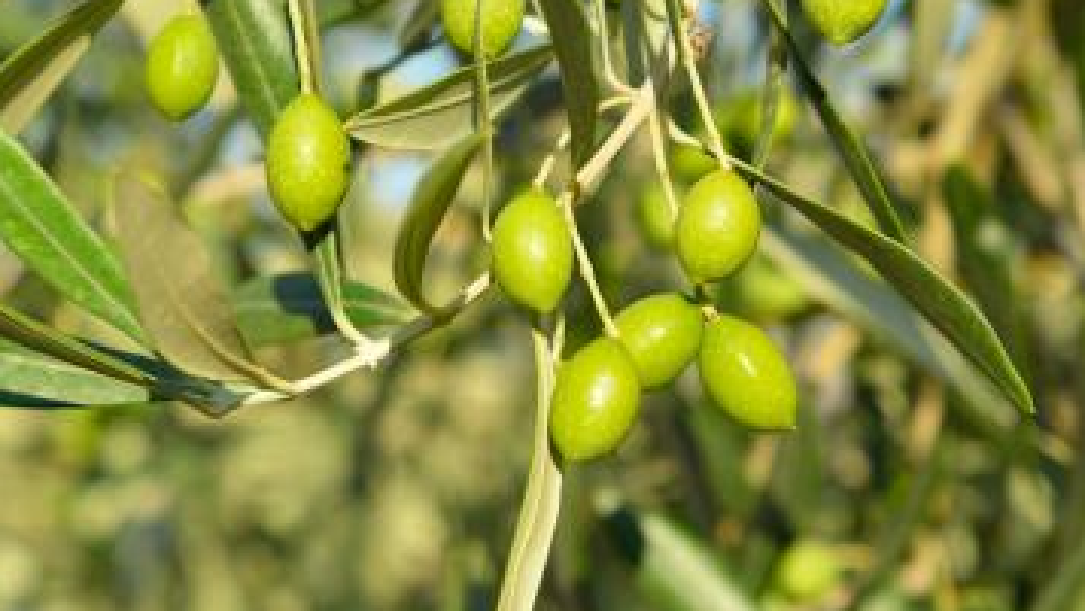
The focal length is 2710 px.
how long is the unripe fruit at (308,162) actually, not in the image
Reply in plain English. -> From one end to the other, the unripe fruit at (308,162) is roughly 2.1 cm.
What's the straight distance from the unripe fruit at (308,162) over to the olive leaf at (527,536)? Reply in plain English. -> The unripe fruit at (308,162) and the olive leaf at (527,536) are 6.7 cm apart.
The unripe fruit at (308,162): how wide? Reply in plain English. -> To fit around the unripe fruit at (308,162), the fingers should spread 1.3 cm.
